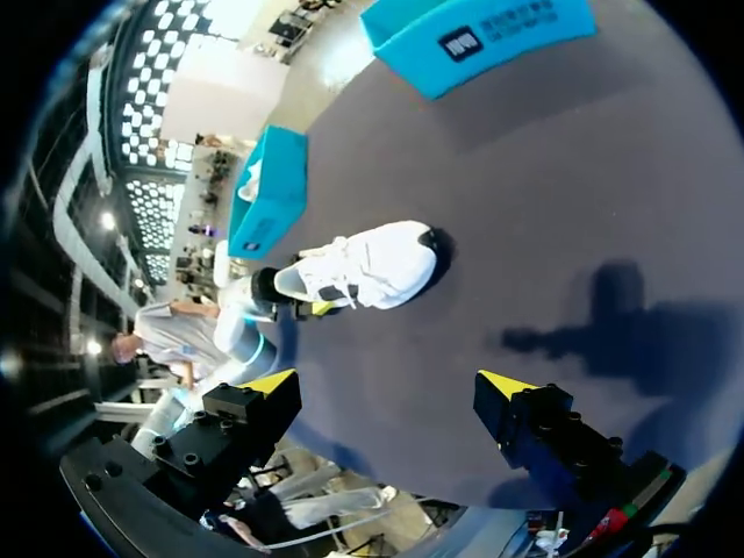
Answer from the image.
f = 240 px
The real-world width of the shoe at (378, 267) is close to 10 centimeters.
distance from the shoe at (378, 267) to the teal box at (259, 221) is roughly 47 centimeters
